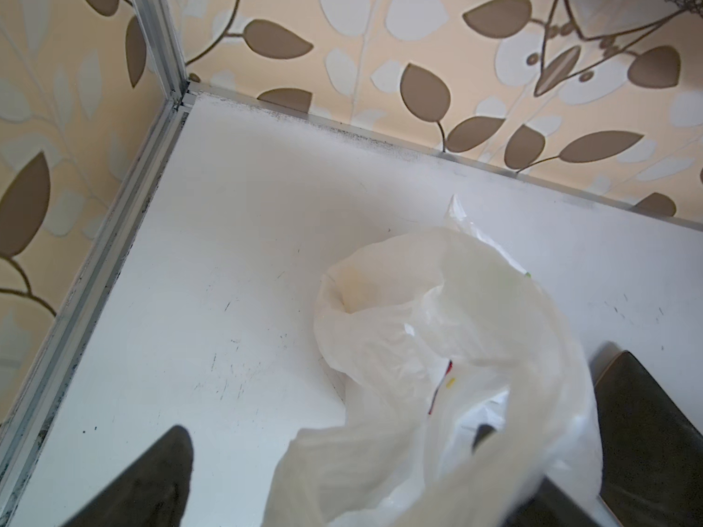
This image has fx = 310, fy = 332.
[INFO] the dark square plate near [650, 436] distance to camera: 0.471 m
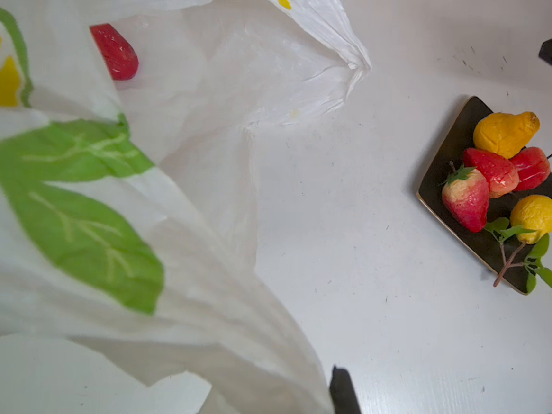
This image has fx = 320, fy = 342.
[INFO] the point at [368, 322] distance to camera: 0.336 m
